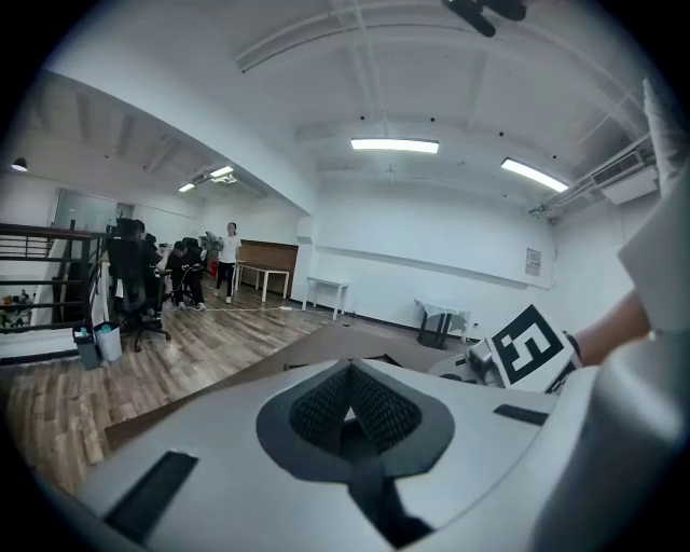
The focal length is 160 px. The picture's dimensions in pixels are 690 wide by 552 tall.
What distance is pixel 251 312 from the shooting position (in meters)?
2.74

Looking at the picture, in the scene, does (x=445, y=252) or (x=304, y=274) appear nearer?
(x=445, y=252)

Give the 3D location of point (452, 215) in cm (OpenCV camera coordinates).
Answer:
(226.7, -136.2, 306.2)

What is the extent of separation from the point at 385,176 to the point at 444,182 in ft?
4.33

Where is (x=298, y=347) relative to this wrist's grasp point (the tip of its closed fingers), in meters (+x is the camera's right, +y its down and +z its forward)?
(-0.194, 0.210, 0.460)

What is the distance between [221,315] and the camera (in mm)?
2262

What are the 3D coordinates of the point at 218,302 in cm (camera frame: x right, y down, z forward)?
(-258.6, 49.5, 274.4)

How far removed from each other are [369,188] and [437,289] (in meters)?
2.77

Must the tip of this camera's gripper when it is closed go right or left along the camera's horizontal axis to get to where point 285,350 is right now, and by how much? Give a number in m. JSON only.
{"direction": "left", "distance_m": 0.229}

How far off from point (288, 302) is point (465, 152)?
15.964 feet

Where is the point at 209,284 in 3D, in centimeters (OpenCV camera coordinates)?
(-391.0, 18.2, 381.5)

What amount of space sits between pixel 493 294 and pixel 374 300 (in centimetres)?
271.9

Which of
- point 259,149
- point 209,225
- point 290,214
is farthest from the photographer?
point 209,225

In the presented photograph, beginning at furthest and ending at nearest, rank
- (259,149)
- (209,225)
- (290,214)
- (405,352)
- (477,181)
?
1. (209,225)
2. (290,214)
3. (477,181)
4. (259,149)
5. (405,352)

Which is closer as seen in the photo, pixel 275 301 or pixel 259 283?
pixel 275 301

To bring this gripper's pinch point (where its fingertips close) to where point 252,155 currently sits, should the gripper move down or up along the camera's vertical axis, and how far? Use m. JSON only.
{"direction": "up", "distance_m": 1.835}

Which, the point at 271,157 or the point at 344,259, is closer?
the point at 271,157

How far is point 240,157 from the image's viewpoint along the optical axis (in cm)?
169.1

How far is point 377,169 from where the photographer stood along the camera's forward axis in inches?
122.21

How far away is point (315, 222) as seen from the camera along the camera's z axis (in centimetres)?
382.5

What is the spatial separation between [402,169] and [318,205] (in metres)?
2.14

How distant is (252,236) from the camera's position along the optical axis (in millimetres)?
4608

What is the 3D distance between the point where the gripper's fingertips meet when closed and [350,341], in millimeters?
637

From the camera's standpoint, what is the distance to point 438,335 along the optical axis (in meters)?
2.99

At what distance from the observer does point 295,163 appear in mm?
2749

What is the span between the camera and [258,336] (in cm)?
195.4

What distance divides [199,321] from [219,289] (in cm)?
211.6
